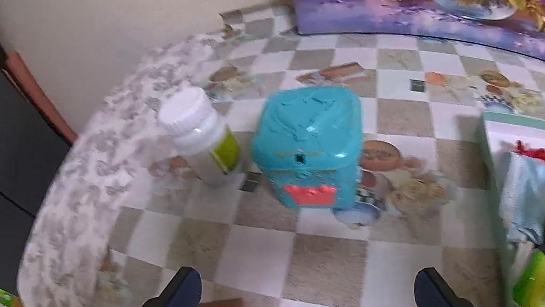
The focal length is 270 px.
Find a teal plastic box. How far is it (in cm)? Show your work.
Pixel: (307, 147)
Opposite edges: (250, 143), (361, 149)
Size in the image = √((361 - 250)² + (149 - 143)²) = 111 px
Physical size ≈ 8.0 cm
Depth = focal length × physical size / size in the image = 270 × 8.0 / 111 = 19.5 cm
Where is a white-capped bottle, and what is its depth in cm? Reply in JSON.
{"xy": [201, 134], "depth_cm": 23.1}
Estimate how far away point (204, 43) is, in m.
0.511
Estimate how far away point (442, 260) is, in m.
0.207
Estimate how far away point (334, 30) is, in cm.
41.1
